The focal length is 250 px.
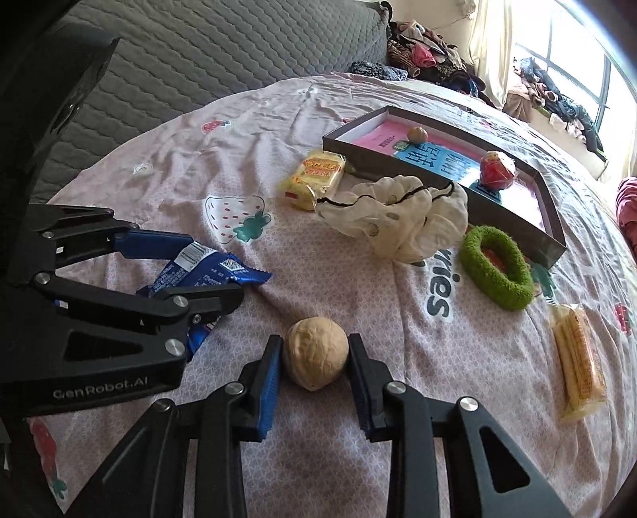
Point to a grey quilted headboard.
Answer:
(223, 52)

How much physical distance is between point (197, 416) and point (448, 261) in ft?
0.61

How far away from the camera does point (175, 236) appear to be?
141 millimetres

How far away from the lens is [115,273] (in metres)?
0.15

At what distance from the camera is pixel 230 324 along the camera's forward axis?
5.35 inches

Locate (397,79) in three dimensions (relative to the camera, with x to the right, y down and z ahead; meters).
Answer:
(0.431, -1.050, 0.916)

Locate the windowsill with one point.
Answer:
(545, 131)

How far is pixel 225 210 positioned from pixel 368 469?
21.6cm

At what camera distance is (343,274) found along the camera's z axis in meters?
0.16

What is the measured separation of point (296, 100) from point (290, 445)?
23.22 inches

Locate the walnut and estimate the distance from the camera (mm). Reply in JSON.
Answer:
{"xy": [317, 352], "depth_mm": 100}

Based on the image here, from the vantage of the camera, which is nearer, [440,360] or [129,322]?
[129,322]

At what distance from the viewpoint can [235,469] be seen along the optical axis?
0.04 m

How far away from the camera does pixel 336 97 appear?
18.15 inches

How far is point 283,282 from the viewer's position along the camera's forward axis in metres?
0.16

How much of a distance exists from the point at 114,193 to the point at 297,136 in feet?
0.89

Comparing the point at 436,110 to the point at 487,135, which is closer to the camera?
the point at 487,135

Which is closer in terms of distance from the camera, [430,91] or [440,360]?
[440,360]

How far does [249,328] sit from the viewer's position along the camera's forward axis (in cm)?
13.4

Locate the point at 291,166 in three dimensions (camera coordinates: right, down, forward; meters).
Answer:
(-0.028, -0.127, 0.256)
